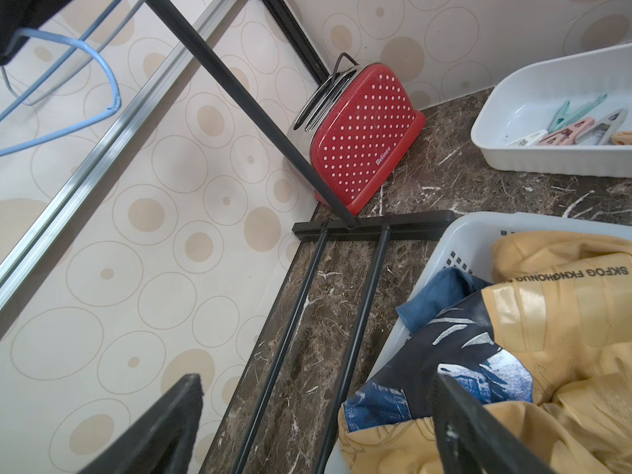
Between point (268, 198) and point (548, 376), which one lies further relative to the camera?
point (268, 198)

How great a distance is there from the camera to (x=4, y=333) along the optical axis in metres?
0.374

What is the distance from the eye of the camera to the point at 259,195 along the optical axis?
0.651 meters

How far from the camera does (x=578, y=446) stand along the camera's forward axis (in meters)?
0.147

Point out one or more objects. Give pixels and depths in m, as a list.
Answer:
- white tray [556, 164]: 0.358 m

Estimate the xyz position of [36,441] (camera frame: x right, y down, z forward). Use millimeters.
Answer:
(-419, 286, 398)

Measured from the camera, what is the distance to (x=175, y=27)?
0.310 m

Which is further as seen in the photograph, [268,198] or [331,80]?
[268,198]

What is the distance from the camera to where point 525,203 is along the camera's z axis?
389 mm

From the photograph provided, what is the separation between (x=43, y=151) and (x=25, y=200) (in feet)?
0.235

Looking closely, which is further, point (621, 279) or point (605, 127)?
point (605, 127)

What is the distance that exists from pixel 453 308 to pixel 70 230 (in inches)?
21.38

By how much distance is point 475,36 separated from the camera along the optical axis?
0.542 metres

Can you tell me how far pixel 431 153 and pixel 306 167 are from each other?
286mm

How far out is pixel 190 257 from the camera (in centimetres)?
54.8

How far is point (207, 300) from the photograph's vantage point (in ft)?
1.876

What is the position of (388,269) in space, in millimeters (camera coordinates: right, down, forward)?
(131, 56, 484)

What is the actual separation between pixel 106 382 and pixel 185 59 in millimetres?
560
